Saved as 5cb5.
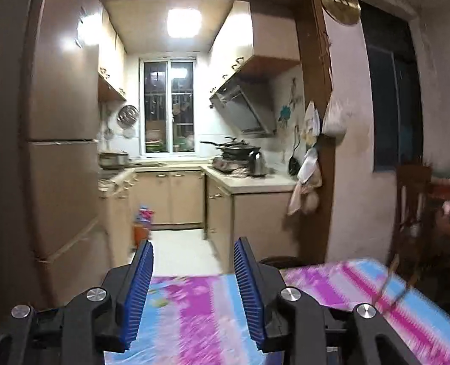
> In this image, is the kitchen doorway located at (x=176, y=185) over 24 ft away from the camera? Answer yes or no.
no
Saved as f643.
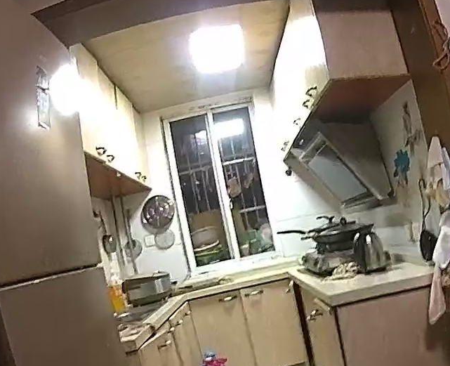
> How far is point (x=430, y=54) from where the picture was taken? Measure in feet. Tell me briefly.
Approximately 5.0 ft.
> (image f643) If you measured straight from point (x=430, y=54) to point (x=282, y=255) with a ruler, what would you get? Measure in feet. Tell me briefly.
Approximately 7.8 ft.
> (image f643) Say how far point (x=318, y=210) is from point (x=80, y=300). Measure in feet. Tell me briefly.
Best guess: 8.8 ft.
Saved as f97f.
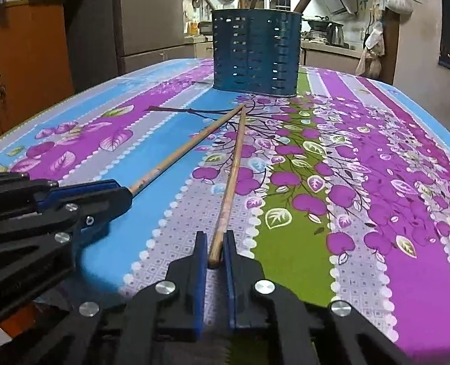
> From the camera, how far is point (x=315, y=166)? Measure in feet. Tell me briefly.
Estimated at 0.7 ft.
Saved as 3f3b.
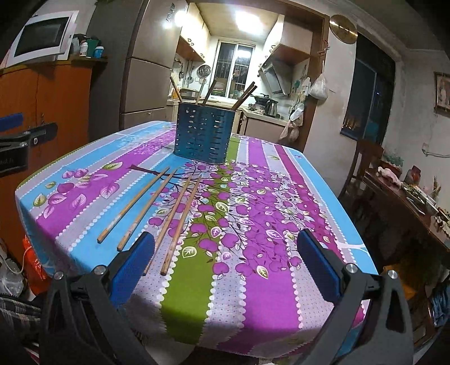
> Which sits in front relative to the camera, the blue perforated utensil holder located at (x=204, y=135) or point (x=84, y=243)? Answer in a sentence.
The nearer one is point (x=84, y=243).
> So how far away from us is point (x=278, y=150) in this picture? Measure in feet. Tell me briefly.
Approximately 2.3 ft.
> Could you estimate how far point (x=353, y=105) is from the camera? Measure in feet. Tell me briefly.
Somewhere near 4.3 ft.
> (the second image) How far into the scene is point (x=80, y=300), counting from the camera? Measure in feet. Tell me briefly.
3.5 ft.
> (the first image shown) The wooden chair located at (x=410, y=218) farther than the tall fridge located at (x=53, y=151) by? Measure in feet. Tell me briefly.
About 3.2 ft.
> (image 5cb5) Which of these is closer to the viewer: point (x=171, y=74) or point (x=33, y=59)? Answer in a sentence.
That's point (x=33, y=59).
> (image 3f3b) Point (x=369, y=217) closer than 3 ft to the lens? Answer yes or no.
no
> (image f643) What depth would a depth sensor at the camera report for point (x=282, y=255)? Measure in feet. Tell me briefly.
Depth: 11.7 ft.
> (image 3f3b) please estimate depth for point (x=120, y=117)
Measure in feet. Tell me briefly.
2.8 ft from the camera.
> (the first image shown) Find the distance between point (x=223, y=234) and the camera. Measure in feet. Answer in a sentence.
I'd say 6.6 ft.
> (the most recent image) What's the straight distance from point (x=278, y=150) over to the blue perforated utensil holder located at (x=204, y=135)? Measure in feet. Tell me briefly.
Best guess: 1.3 ft.
